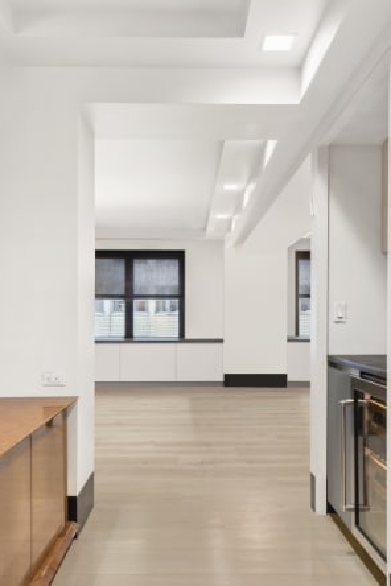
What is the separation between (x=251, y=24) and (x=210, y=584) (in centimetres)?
262

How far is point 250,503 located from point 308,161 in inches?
96.4

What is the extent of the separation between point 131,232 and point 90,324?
7.26 meters

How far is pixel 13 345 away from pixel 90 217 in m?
1.03

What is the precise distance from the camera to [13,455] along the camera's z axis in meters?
2.38

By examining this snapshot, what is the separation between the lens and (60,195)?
3602mm

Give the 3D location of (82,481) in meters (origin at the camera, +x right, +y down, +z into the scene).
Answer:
(-0.66, 1.10, 3.69)

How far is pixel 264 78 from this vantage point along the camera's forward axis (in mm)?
3620

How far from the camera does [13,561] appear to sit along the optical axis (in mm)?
2384

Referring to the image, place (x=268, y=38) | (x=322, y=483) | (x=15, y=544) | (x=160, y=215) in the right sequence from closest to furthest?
(x=15, y=544), (x=268, y=38), (x=322, y=483), (x=160, y=215)

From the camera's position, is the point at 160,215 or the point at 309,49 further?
the point at 160,215

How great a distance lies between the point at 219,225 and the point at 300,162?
4.89 metres

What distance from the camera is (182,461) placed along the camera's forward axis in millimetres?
5447

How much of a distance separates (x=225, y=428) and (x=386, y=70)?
16.2ft

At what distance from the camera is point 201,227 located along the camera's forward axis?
1090cm

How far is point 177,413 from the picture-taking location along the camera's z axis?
26.3 feet

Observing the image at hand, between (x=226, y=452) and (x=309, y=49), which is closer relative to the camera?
(x=309, y=49)

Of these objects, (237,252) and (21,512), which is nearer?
(21,512)

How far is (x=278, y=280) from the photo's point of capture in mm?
10885

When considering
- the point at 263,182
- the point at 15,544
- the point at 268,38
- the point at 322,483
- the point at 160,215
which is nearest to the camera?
the point at 15,544

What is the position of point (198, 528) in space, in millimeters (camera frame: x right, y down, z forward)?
(19, 1387, 3720)

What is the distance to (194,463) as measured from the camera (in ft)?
17.6

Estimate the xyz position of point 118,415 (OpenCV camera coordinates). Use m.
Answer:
(-0.95, 1.51, 7.87)
